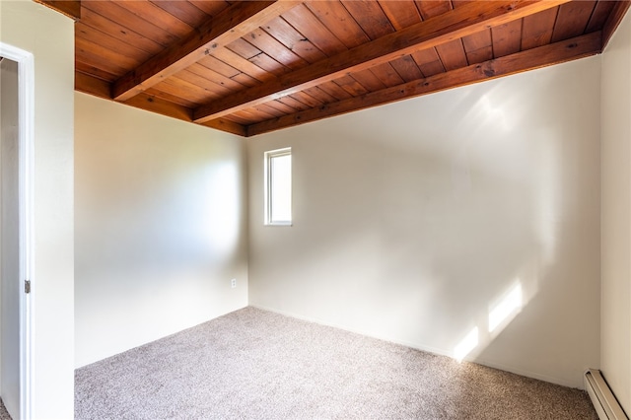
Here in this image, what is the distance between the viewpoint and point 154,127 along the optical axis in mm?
2902

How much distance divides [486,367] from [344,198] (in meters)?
1.88

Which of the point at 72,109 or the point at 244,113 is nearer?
the point at 72,109

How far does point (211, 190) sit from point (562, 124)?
130 inches

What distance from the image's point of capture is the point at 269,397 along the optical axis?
1974 millimetres

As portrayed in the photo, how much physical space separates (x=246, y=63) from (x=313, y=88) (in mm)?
697

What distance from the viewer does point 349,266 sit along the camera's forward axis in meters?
3.04

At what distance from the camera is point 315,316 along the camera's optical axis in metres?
3.30

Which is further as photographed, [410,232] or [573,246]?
[410,232]

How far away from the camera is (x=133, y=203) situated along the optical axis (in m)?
2.74

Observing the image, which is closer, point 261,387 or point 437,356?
point 261,387

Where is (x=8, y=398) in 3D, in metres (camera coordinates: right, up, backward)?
(-1.90, -1.17, -1.80)

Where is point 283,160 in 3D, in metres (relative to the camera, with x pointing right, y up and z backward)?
(-0.41, 0.64, -3.73)

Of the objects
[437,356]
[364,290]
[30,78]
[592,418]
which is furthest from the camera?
[364,290]

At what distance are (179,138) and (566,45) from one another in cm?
338

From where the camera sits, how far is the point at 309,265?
3.34 meters

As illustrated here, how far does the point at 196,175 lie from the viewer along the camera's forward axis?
328 cm

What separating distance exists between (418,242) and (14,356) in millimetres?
2878

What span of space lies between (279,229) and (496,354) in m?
2.44

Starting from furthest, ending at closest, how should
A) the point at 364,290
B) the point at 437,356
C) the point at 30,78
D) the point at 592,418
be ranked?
the point at 364,290, the point at 437,356, the point at 592,418, the point at 30,78

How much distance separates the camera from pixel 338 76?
7.30 ft

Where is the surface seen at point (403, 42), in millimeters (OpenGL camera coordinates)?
(565, 1070, -1867)

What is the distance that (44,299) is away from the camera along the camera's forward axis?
4.85 ft
